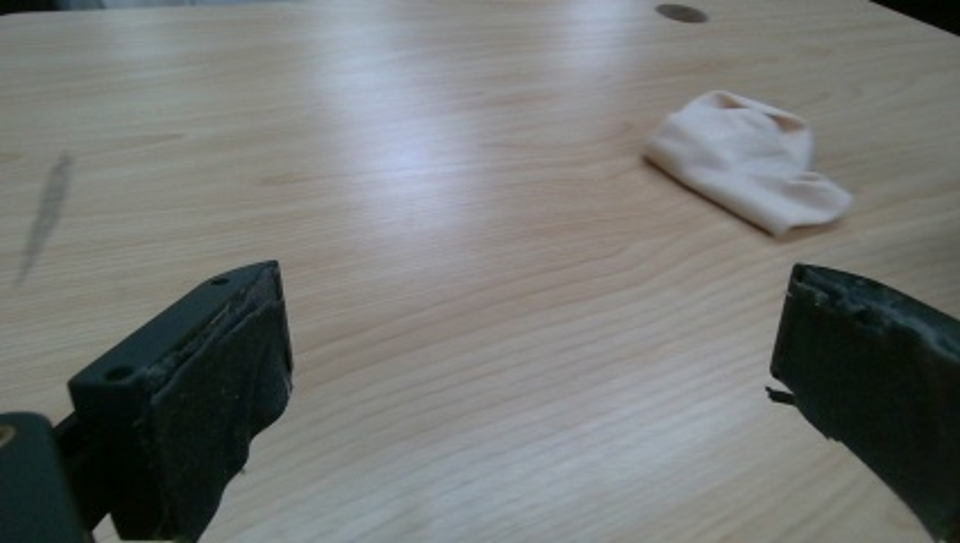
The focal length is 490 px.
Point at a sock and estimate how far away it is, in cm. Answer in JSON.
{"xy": [748, 159], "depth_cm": 26.3}
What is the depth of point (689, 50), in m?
0.40
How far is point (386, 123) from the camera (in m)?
0.28
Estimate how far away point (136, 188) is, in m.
0.22
